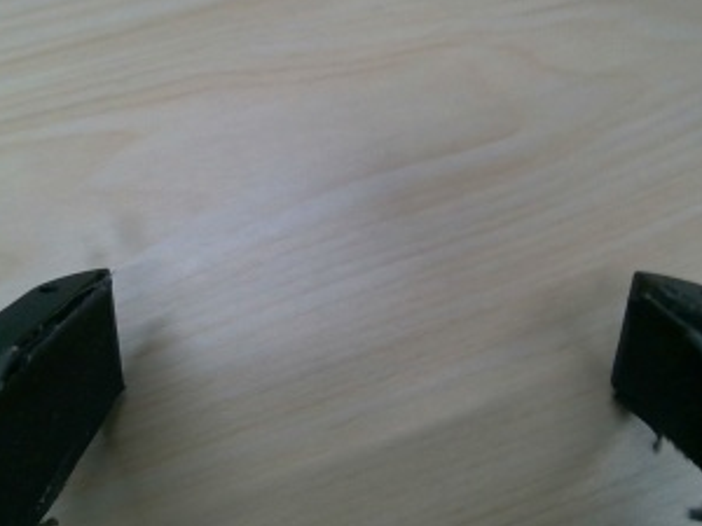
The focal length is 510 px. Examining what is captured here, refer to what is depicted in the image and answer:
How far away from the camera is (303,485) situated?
9.1cm

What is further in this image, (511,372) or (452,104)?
(452,104)

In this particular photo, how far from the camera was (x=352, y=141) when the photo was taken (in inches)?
4.60

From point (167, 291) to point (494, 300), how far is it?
0.067m

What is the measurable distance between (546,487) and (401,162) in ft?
0.233

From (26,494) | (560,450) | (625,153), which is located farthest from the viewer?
(625,153)

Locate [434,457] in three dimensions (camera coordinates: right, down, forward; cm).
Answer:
(1.5, 3.6, 9.4)

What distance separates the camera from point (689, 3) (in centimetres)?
13.3

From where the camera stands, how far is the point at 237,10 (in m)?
0.130

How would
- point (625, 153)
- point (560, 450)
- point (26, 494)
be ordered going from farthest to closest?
point (625, 153) → point (560, 450) → point (26, 494)

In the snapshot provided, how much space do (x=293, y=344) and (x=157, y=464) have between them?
0.033 meters

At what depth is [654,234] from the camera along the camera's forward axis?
111 millimetres

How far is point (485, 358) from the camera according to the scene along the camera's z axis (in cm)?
10.1

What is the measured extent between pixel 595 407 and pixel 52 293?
97 millimetres

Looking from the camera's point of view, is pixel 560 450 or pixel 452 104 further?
pixel 452 104

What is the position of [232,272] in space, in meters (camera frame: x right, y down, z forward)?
(-0.025, 0.002, 0.105)

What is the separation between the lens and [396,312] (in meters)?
0.103

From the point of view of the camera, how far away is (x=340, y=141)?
117mm

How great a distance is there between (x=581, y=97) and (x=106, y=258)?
0.114 metres

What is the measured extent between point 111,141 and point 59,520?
0.080 metres

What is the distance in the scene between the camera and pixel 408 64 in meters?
0.125

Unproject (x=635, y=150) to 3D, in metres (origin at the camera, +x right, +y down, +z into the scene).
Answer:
(0.064, -0.025, 0.118)
